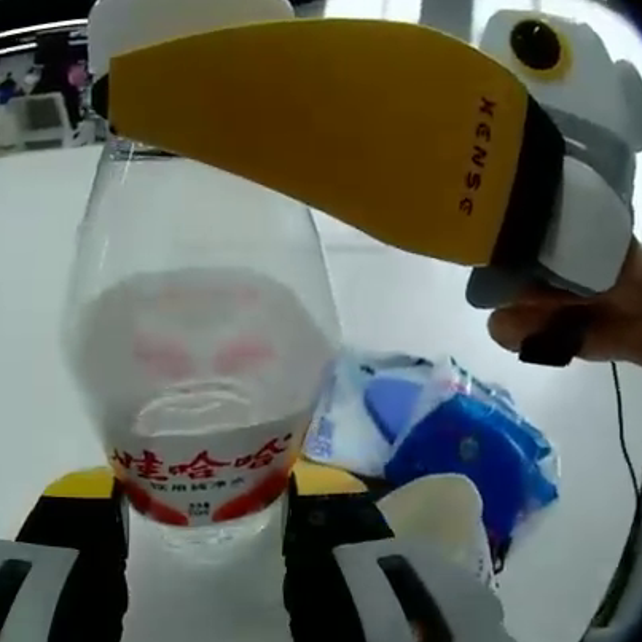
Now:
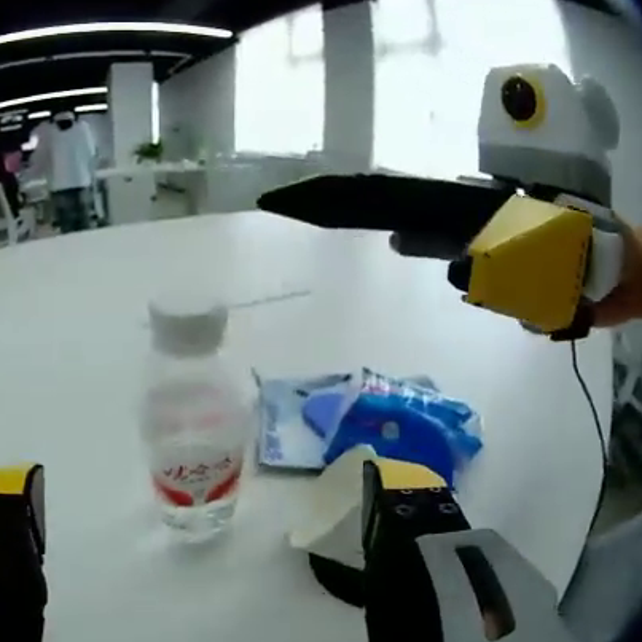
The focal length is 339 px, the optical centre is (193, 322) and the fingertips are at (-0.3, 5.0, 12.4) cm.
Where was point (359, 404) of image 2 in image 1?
[448, 405]
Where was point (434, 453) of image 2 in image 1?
[502, 487]
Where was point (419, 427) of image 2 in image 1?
[497, 451]
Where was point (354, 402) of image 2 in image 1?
[442, 402]
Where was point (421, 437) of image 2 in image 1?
[496, 464]
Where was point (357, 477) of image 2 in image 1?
[459, 515]
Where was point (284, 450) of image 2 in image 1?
[336, 442]
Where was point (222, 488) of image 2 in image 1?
[247, 500]
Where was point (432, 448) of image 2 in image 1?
[503, 480]
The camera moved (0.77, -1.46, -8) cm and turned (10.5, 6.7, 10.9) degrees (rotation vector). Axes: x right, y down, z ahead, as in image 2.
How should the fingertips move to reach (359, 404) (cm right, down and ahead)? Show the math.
Match in image 1: (448, 405)
Lens distortion: too large to triangulate
Depth: about 24.1 cm
Right of the camera: about 13.2 cm
Down from the camera: about 6.4 cm
From the fingertips = (right, down, depth) - fingertips = (13.2, 6.4, 24.1) - (-0.3, 5.0, 12.4) = (13.5, 1.4, 11.7) cm
If I closed now, would that point be between the fingertips? no
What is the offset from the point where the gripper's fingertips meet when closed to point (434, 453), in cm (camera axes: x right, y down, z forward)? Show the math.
Match in image 1: (502, 487)
Lens distortion: too large to triangulate
Depth: about 20.8 cm
Right of the camera: about 19.5 cm
Down from the camera: about 10.5 cm
From the fingertips = (right, down, depth) - fingertips = (19.5, 10.5, 20.8) - (-0.3, 5.0, 12.4) = (19.8, 5.5, 8.4) cm
If I closed now, would that point be between the fingertips? no
